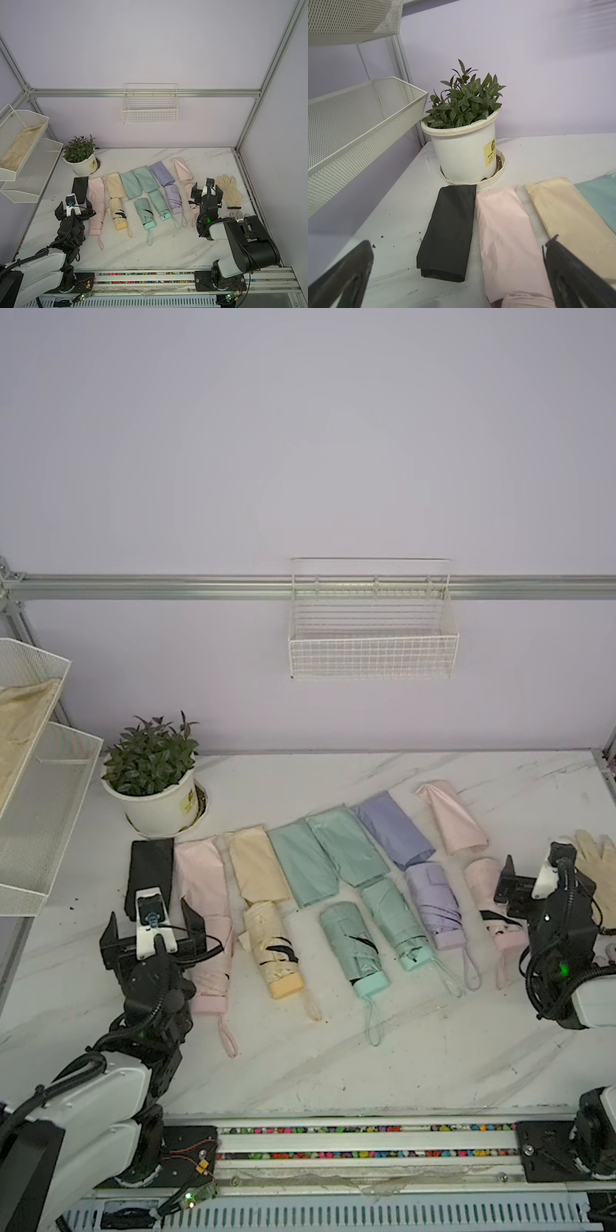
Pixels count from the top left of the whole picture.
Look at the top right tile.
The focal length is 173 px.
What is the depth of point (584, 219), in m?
0.247
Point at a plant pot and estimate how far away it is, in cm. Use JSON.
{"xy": [465, 155], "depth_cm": 33.1}
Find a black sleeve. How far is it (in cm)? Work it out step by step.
Position in the image: (448, 234)
Edge pixels: (427, 227), (472, 234)
Span in the image = √((472 - 427)² + (234 - 227)²) = 46 px
Physical span ≈ 7.5 cm
Distance from the camera = focal length · physical span / span in the image = 173 · 7.5 / 46 = 28.2 cm
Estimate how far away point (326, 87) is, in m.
0.341
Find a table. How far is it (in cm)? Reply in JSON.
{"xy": [393, 226], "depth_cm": 33.7}
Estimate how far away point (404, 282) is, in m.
0.248
